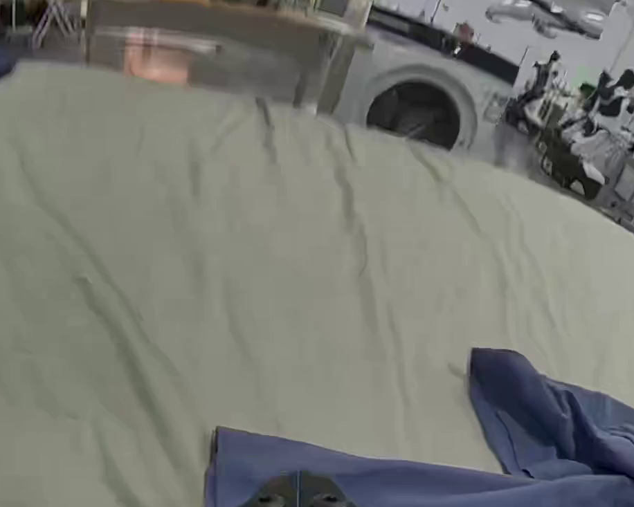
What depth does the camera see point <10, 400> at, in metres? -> 0.173 metres
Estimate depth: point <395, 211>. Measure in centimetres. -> 50.5 centimetres
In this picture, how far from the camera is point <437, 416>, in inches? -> 10.6 inches
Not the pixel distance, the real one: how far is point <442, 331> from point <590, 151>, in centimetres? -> 460.4 centimetres
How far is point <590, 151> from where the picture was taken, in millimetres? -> 3674 millimetres
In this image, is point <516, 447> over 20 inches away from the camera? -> no
